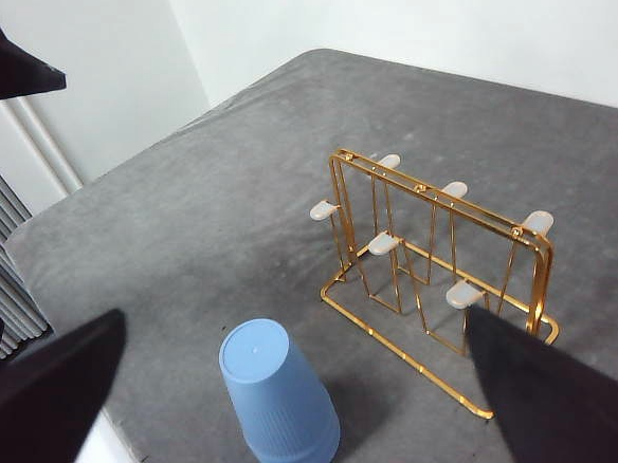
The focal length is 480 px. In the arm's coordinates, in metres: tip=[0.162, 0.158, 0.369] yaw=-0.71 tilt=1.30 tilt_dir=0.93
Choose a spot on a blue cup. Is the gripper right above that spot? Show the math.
Blue cup: at (280, 400)
Going straight down, the gripper lands: below the picture
Offset right in the picture ~ -0.072 m
Offset up in the picture ~ 0.123 m
Picture right, in the arm's axes = (cos(yaw), sin(yaw)) = (cos(-0.71), sin(-0.71)) = (0.758, -0.652)
Picture up, in the arm's axes = (-sin(yaw), cos(yaw)) = (0.652, 0.758)
Move = offset right * picture right + offset up * picture up = -0.072 * (0.758, -0.652) + 0.123 * (0.652, 0.758) = (0.026, 0.140) m
New position = tip + move = (0.162, 0.158) + (0.026, 0.140) = (0.188, 0.298) m
Length of the move = sqrt(0.026**2 + 0.140**2) = 0.142 m
Lined up (within 0.02 m)? 0.142 >= 0.02, so no
